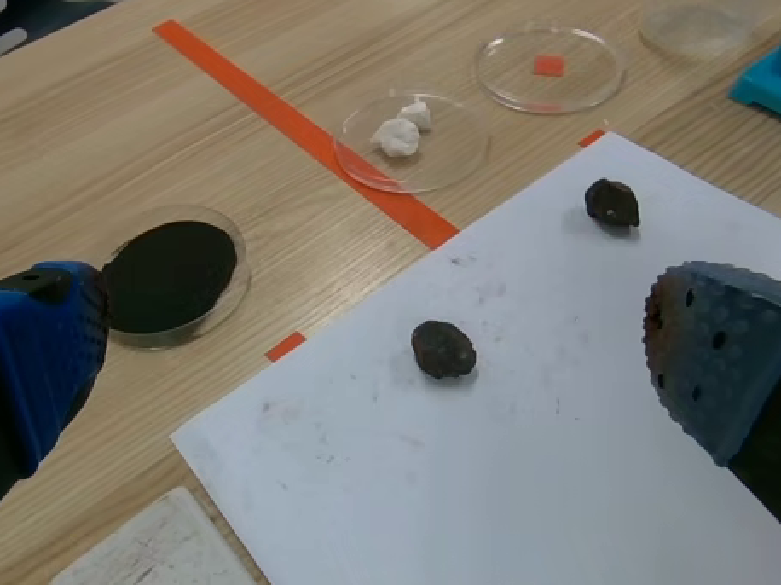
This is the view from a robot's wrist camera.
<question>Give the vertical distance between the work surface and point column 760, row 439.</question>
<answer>Roughly 0.176 m</answer>
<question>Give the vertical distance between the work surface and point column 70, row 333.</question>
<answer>Roughly 0.184 m</answer>
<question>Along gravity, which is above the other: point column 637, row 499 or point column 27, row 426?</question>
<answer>Point column 27, row 426</answer>
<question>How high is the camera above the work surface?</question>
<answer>Roughly 0.262 m</answer>
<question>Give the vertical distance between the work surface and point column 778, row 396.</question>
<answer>Roughly 0.182 m</answer>
